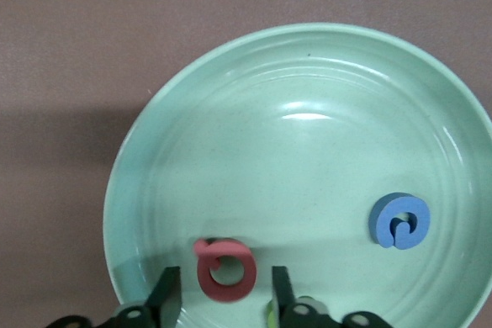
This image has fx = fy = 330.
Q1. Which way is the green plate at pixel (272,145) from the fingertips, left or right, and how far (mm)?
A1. Right 24 mm

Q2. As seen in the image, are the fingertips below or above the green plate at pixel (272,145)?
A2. Below

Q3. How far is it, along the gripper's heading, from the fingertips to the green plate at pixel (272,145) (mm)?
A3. Approximately 12 mm

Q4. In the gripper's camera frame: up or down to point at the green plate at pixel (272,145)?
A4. Up

